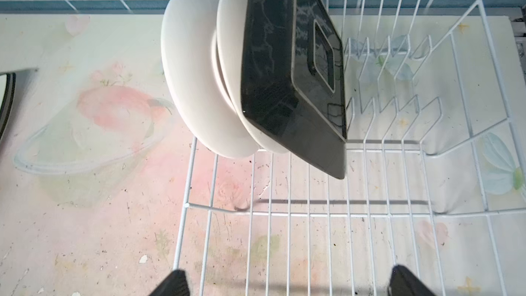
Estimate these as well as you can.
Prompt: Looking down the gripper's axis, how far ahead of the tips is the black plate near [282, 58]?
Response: 5.5 in or so.

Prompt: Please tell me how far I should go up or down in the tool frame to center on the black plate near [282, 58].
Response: Move the gripper 2.0 in up.

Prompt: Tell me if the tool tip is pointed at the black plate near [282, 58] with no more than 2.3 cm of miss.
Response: No

